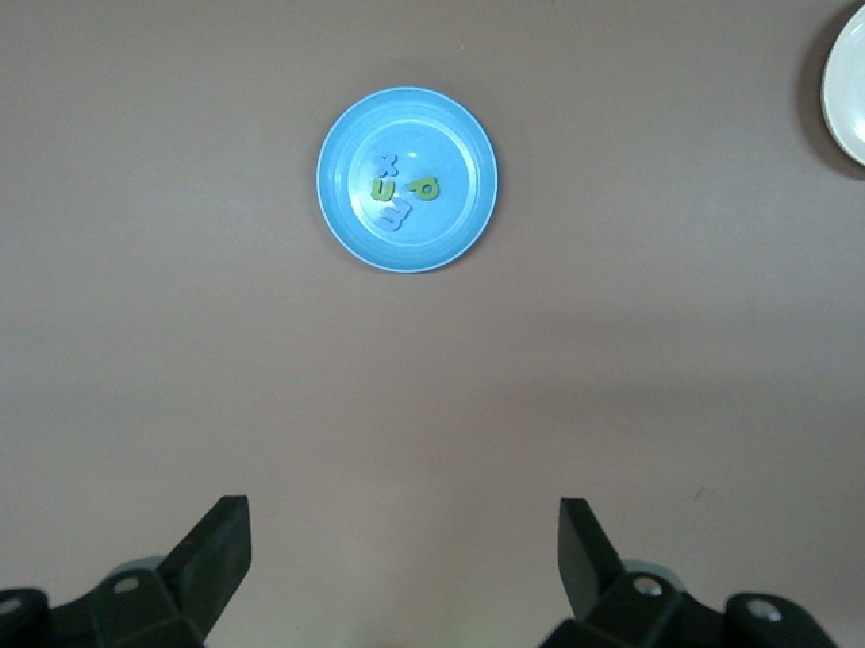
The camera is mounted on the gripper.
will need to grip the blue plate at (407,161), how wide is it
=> 19.7 centimetres
